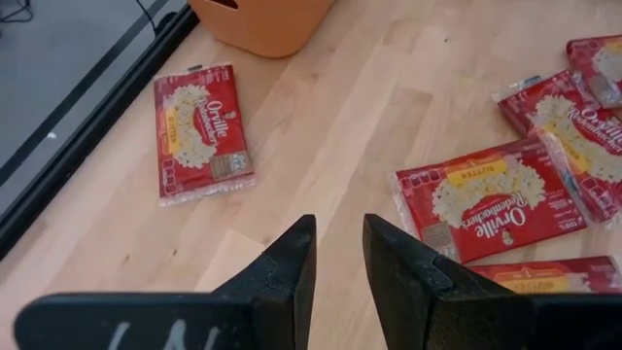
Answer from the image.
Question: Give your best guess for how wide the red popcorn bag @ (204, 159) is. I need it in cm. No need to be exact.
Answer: Somewhere near 10 centimeters.

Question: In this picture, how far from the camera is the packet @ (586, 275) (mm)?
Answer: Its depth is about 281 millimeters.

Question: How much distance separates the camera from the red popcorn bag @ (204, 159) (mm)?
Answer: I'd estimate 351 millimeters.

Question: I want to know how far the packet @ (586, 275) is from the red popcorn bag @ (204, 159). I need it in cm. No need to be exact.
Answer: About 39 centimeters.

